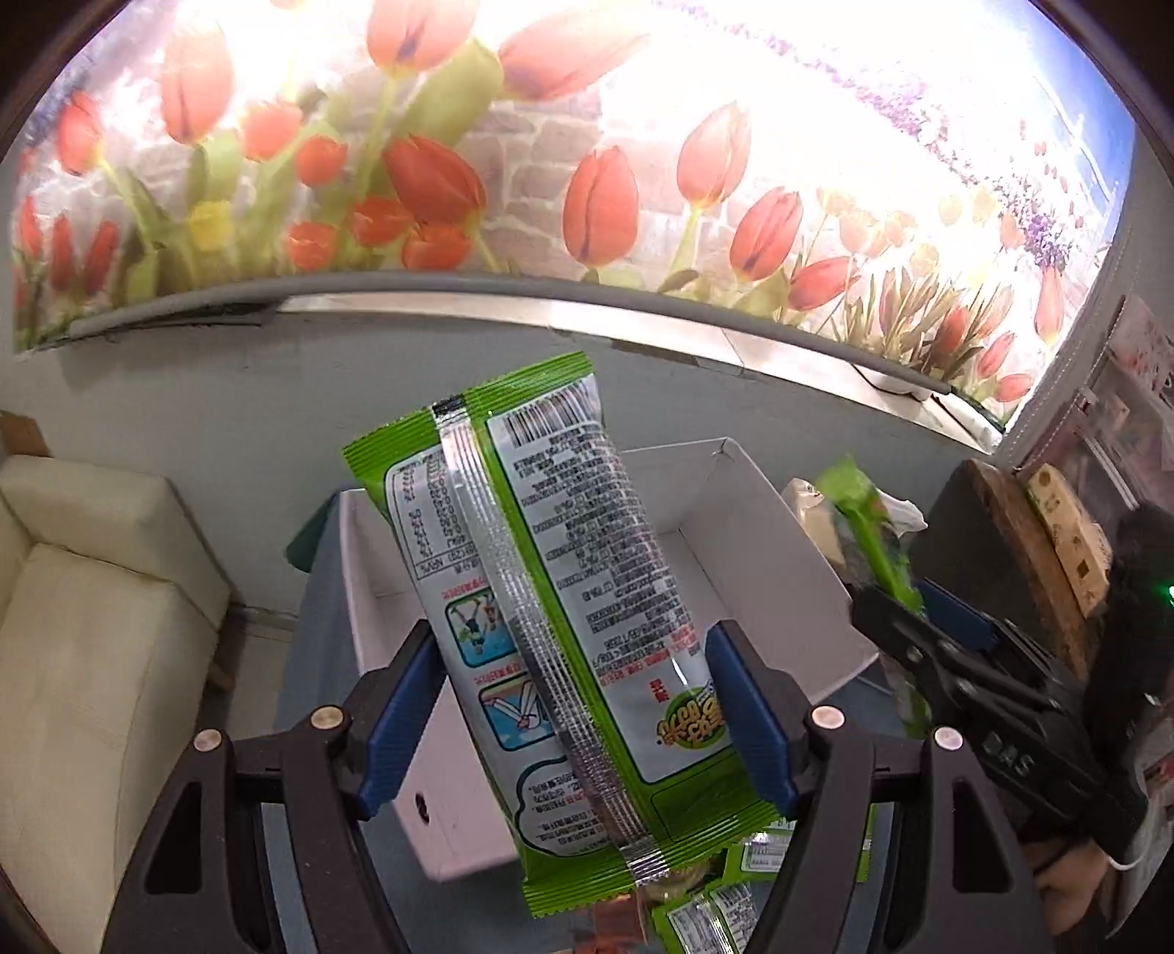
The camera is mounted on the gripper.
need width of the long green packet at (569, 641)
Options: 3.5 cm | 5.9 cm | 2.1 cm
5.9 cm
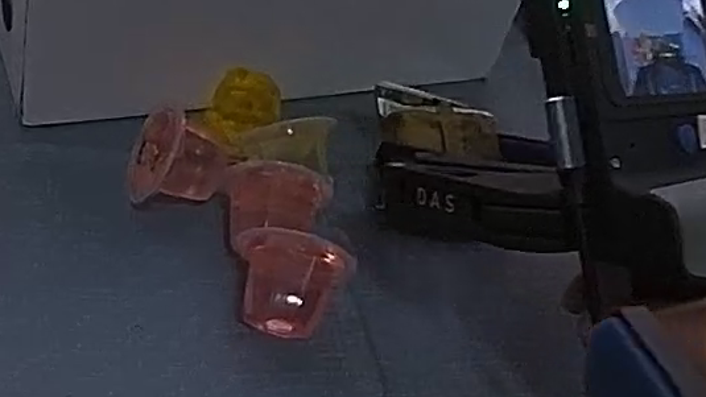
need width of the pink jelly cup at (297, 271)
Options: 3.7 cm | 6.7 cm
3.7 cm
